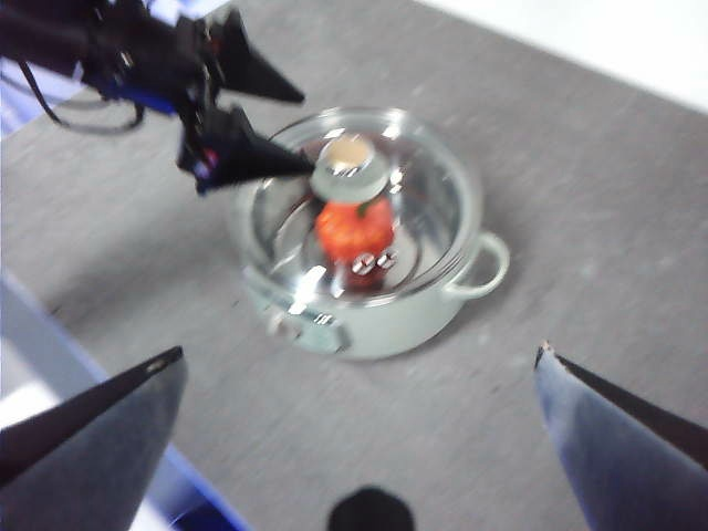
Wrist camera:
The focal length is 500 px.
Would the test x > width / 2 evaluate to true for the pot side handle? yes
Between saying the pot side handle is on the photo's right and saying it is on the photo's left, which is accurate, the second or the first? the first
